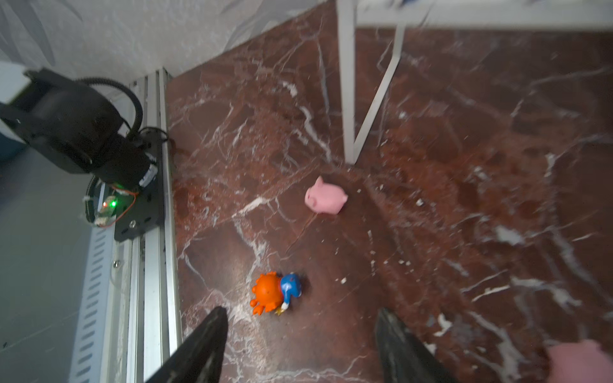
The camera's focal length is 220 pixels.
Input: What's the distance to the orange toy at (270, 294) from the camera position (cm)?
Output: 20.4 cm
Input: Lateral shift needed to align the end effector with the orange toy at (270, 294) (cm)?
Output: left 2.5 cm
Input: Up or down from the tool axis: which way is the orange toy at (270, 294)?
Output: down
